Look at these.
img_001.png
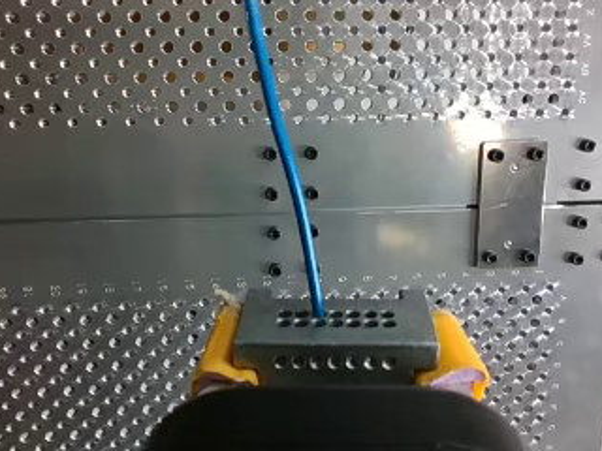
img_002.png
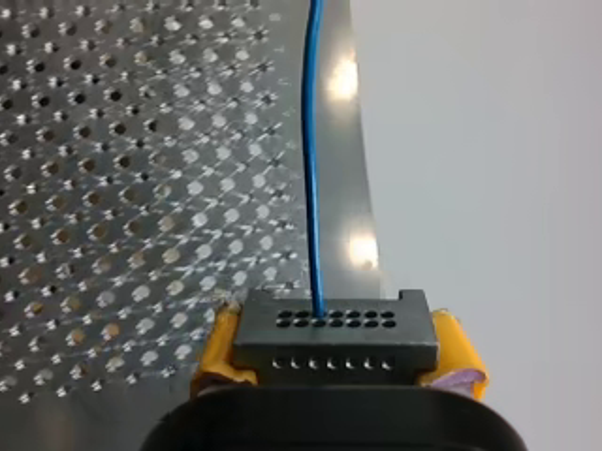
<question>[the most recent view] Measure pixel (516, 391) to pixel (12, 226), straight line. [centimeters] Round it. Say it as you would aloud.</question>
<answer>Thirty-seven centimetres</answer>
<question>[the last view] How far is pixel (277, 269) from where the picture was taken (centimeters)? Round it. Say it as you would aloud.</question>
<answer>Thirty-seven centimetres</answer>
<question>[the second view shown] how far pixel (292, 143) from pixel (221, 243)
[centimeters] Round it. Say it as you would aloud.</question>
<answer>Eight centimetres</answer>
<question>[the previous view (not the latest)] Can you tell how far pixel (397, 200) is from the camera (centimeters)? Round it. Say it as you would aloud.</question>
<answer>Forty-four centimetres</answer>
